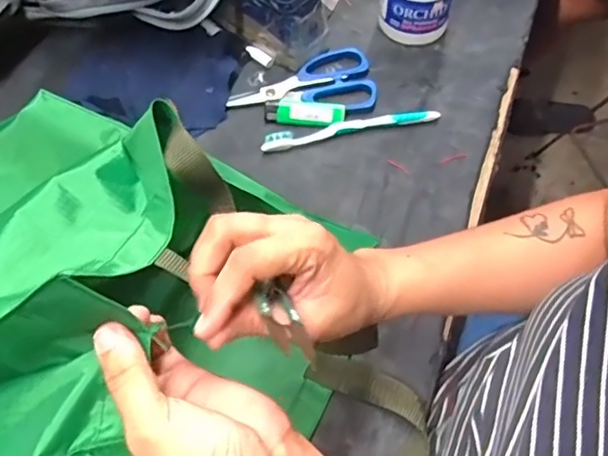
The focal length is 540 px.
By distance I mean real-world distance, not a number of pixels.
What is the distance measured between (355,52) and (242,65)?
0.409ft

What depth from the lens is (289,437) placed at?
0.894ft

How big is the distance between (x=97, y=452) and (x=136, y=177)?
19.7cm

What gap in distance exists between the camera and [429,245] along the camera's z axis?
14.55 inches

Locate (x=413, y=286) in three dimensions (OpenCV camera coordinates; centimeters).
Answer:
(6.8, 3.5, 33.7)

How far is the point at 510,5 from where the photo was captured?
623mm

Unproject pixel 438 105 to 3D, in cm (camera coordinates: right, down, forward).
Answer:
(14.0, -12.9, 54.9)

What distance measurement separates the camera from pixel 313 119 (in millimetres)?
537

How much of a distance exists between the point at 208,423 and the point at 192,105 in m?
0.376

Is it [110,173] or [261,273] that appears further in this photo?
[110,173]

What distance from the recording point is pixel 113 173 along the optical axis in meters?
0.386

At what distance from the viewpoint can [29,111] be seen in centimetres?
48.4

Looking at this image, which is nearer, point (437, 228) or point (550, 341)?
point (550, 341)

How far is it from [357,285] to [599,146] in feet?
4.789

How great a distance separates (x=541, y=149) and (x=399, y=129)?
1085 millimetres

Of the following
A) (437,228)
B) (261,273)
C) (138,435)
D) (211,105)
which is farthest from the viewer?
(211,105)

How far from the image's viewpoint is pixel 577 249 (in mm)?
353

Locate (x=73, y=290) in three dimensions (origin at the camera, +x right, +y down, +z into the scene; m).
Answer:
(-0.098, 0.026, 0.239)

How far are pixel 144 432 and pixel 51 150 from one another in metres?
0.340

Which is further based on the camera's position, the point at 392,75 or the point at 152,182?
the point at 392,75

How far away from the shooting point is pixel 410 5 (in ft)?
1.760

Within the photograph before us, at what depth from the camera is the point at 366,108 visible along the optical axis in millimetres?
548

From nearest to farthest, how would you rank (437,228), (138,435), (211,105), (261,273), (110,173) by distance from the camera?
(138,435)
(261,273)
(110,173)
(437,228)
(211,105)
